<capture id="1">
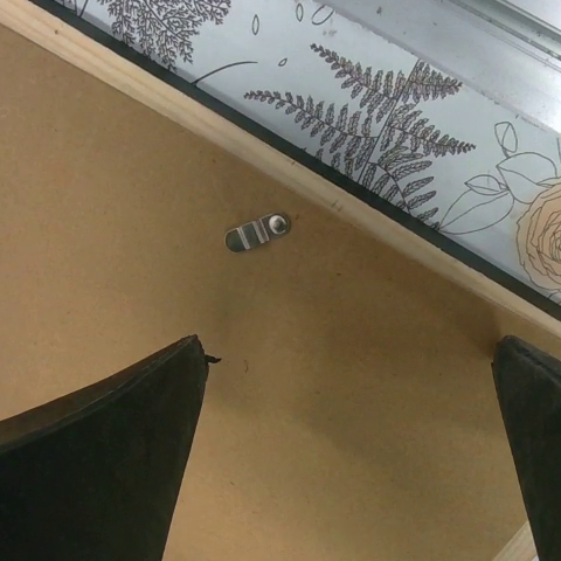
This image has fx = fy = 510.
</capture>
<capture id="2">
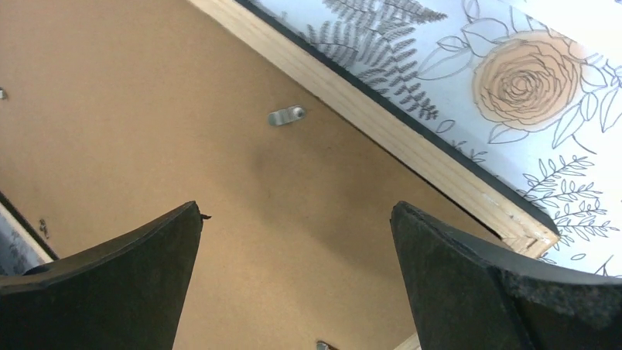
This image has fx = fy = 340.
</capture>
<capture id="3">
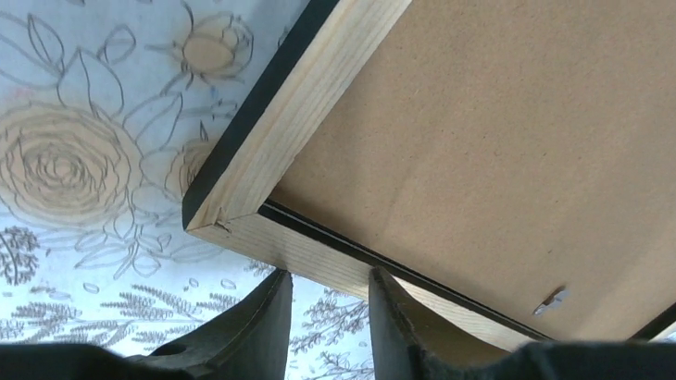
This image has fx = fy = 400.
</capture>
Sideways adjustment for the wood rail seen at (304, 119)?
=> left by 0.6 cm
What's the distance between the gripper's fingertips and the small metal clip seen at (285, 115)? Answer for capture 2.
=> 5.6 cm
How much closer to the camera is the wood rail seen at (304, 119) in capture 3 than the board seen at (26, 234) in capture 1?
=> 7.5 cm
